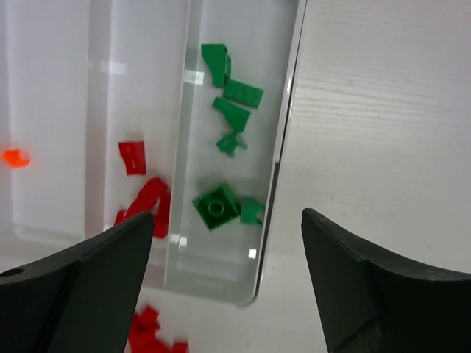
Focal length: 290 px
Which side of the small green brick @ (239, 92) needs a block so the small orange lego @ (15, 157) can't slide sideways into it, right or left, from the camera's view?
left
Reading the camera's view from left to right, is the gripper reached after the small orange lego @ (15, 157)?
yes
